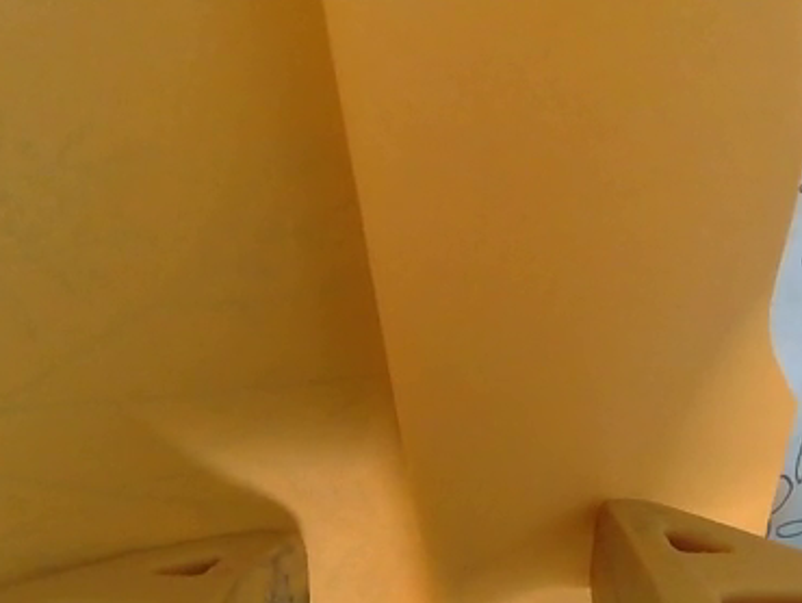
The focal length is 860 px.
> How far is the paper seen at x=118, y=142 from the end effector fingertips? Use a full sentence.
The straight-line distance between the gripper tips and the paper seen at x=118, y=142 is 5.6 cm.
